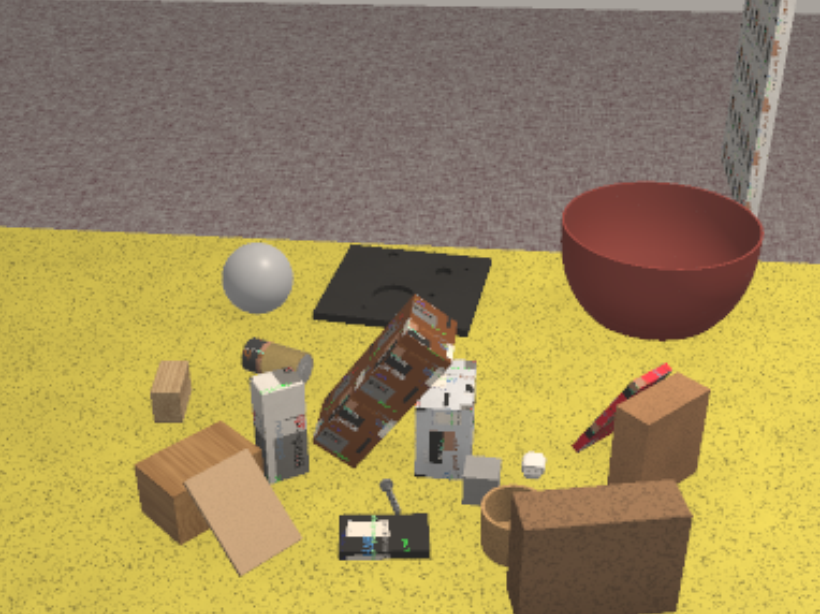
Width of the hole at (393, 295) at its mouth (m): 0.045
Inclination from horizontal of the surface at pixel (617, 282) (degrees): 86
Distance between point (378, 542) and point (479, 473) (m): 0.103
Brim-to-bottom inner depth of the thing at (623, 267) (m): 0.089
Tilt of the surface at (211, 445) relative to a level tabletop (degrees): 0
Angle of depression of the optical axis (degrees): 31
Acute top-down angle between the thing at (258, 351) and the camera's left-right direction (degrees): 27
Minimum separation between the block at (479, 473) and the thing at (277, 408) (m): 0.132
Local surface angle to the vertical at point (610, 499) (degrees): 90
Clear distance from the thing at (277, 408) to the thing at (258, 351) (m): 0.094
